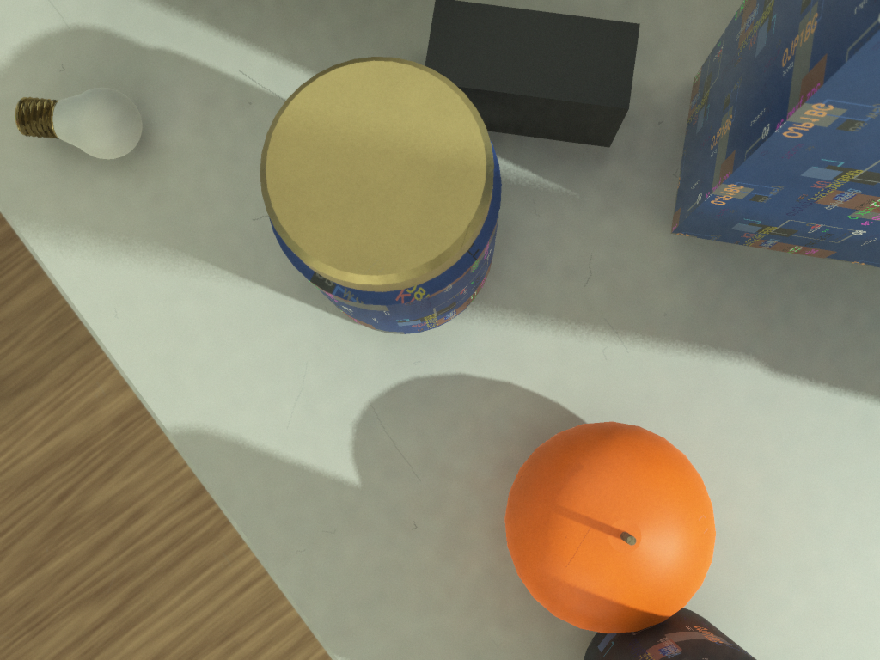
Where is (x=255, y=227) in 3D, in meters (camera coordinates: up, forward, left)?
(0.037, 0.318, 0.067)

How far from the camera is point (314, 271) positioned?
9.02 inches

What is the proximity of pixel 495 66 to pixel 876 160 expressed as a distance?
4.76 inches

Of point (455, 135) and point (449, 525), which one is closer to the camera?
point (455, 135)

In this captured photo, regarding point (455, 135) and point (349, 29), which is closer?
point (455, 135)

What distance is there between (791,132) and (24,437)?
3.671 feet

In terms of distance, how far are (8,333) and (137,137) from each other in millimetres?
946

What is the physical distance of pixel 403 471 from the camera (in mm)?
306

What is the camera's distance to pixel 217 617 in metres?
1.09

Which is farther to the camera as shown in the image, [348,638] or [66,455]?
[66,455]

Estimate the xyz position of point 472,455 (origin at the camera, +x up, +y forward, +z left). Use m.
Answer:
(-0.044, 0.306, -0.011)

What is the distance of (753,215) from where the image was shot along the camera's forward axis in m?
0.27

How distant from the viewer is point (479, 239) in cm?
23.5

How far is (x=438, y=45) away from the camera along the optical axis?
284 millimetres

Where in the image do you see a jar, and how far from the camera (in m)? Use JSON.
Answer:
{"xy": [384, 192], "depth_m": 0.219}

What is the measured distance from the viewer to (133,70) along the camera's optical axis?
32.6cm

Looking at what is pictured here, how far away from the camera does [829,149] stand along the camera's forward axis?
0.21 meters

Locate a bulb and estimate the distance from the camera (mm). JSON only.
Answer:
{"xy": [84, 121], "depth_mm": 299}

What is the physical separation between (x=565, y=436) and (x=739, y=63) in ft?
0.40
